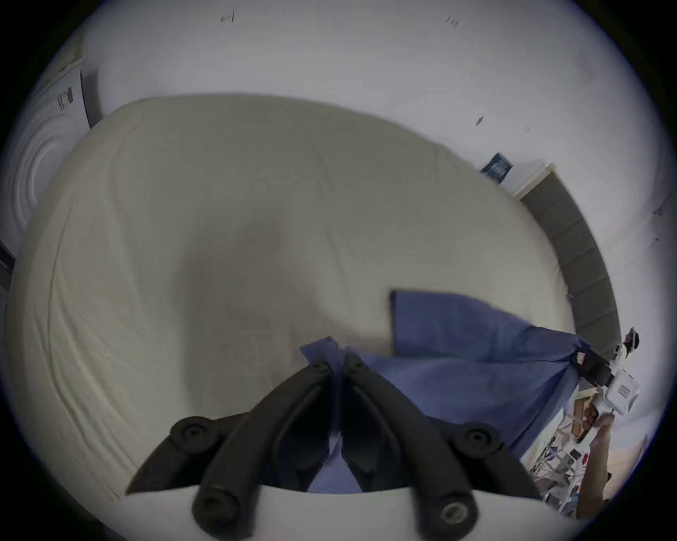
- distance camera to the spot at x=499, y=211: 21.2 in.
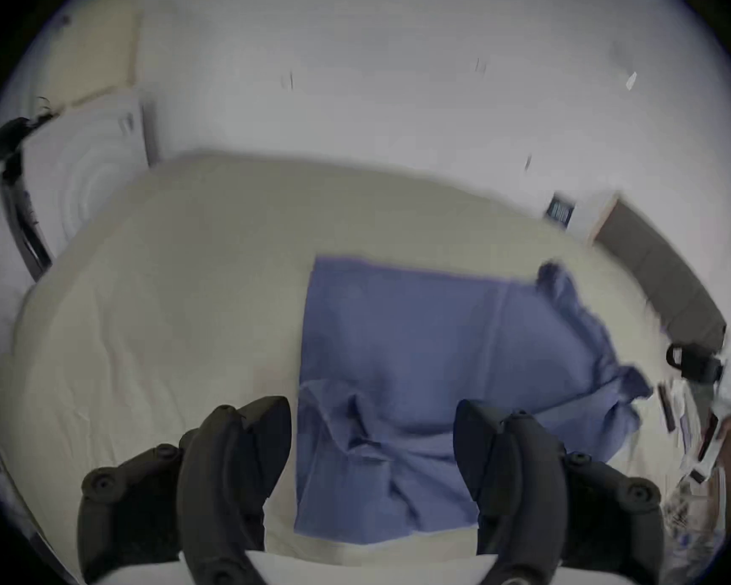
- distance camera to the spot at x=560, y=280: 15.3 in.
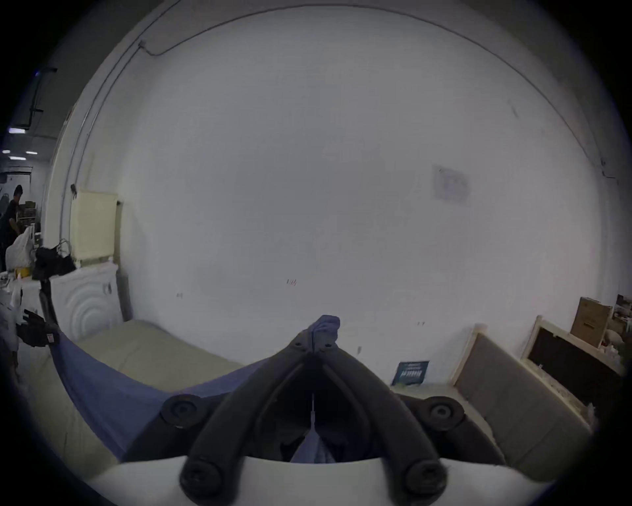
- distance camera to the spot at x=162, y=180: 31.2 in.
